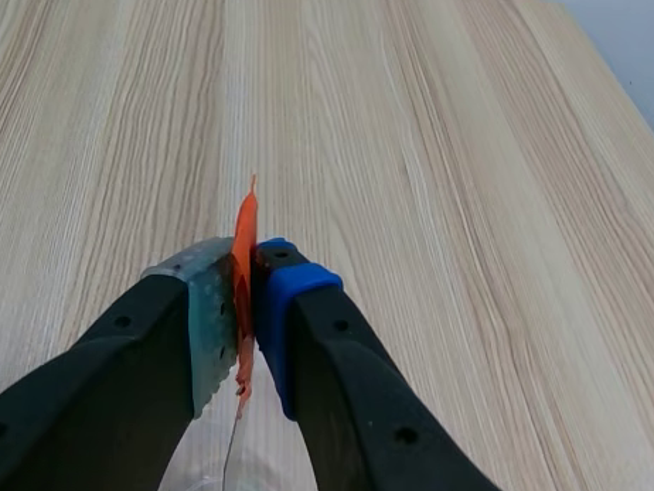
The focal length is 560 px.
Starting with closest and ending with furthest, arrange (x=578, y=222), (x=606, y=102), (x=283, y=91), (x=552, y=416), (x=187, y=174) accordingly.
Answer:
(x=552, y=416), (x=187, y=174), (x=578, y=222), (x=283, y=91), (x=606, y=102)

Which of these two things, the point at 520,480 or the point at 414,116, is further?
the point at 414,116

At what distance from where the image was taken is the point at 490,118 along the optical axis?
0.48m

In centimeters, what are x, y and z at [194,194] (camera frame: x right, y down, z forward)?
(-8.9, -3.4, 36.7)

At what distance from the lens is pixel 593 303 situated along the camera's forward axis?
37.7cm

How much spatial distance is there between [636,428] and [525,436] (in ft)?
0.23

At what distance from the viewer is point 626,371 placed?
13.65 inches

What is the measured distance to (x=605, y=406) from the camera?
0.33 meters

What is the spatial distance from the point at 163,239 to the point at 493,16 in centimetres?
45.3

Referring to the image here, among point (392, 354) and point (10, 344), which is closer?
point (10, 344)

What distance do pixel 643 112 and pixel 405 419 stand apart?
736 mm

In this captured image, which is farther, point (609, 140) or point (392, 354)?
point (609, 140)

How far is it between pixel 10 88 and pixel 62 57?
0.05 meters

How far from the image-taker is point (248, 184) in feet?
1.25

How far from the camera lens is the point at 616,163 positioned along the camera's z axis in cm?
47.9

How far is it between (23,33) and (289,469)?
399 mm

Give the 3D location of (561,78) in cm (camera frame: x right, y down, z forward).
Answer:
(22.7, -16.3, 54.7)

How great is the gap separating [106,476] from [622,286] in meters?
0.40

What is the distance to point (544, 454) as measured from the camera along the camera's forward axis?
0.30 metres

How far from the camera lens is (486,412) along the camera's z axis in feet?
1.02

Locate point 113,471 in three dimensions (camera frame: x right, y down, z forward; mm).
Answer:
(-30, 32, 76)

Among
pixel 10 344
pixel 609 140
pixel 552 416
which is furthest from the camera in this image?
pixel 609 140

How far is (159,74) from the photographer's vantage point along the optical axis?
0.44 m
